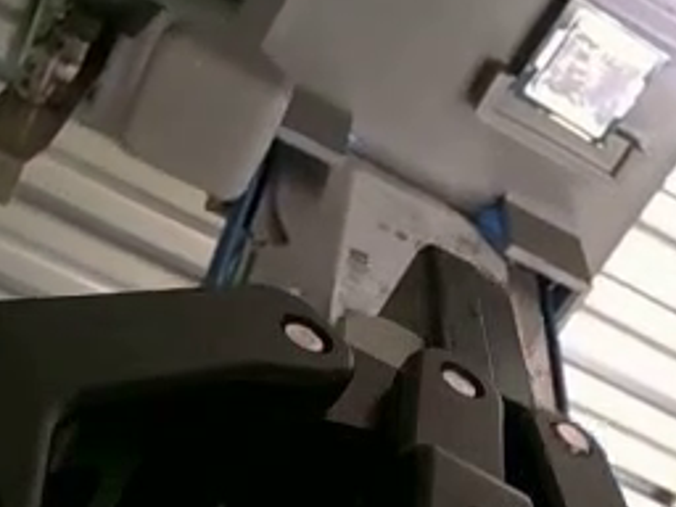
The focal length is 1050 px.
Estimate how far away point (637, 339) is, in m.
0.410
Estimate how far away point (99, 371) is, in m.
0.090
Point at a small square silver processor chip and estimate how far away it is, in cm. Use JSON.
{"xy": [590, 72], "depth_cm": 33.4}
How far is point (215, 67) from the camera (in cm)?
20.9
